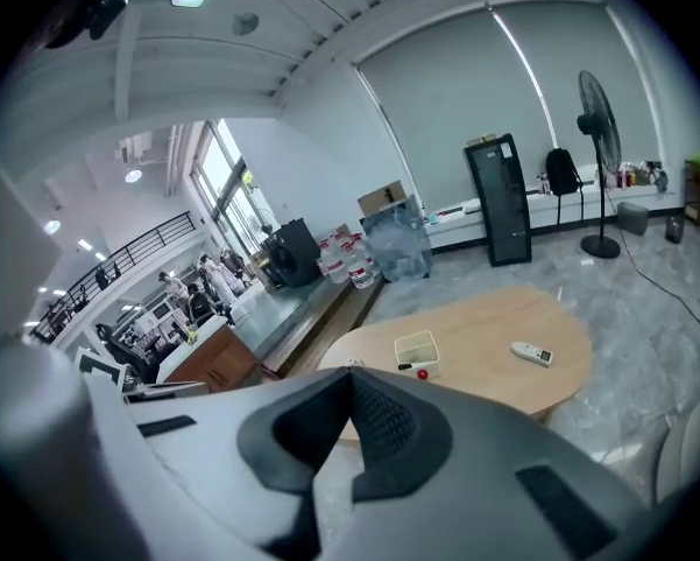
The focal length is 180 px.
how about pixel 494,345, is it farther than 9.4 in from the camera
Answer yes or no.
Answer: yes
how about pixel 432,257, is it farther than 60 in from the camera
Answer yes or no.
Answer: yes
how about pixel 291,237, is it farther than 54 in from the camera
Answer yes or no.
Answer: yes
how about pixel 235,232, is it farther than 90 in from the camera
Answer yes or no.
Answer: yes
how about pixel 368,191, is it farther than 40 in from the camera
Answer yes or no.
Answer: yes
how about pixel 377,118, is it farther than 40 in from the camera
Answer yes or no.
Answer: yes
